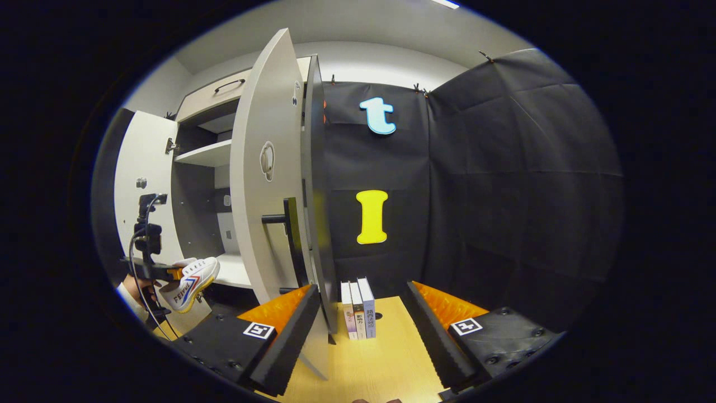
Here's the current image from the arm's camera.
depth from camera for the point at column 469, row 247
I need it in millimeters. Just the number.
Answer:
755
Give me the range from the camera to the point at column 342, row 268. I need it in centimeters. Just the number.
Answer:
96.7
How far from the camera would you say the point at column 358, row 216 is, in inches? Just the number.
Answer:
37.9
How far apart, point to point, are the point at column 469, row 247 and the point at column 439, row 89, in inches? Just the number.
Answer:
44.0
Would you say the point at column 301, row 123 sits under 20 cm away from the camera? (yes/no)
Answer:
No.
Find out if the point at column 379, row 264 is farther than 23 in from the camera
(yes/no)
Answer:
Yes.
